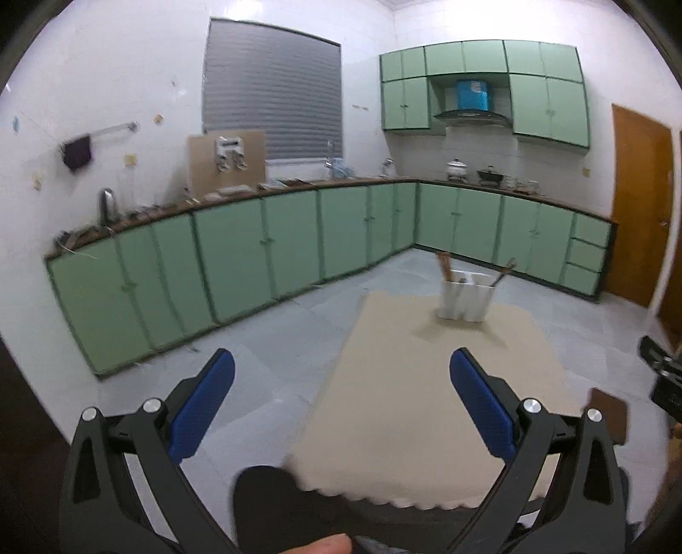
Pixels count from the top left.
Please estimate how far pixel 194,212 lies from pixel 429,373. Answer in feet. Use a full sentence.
The actual distance between pixel 194,212 and pixel 429,373 is close to 4.3 feet.
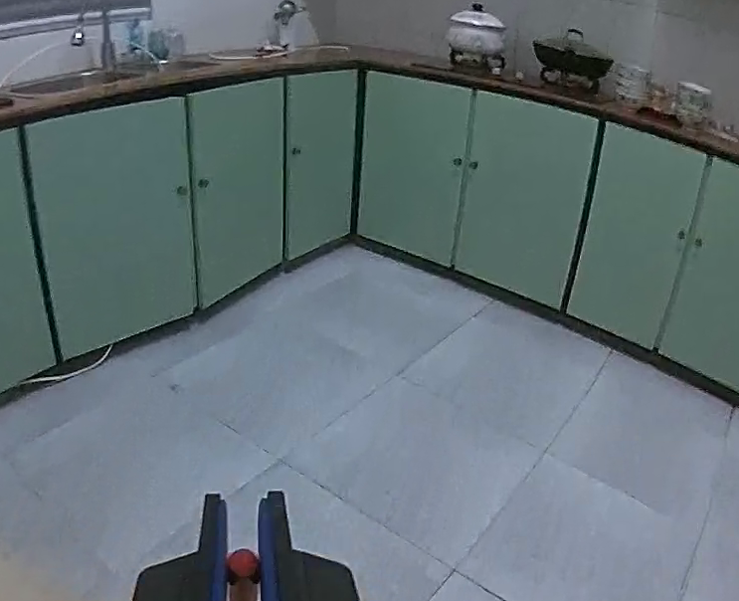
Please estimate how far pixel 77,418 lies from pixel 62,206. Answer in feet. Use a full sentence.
The actual distance between pixel 77,418 and pixel 62,206 is close to 1.8 feet.
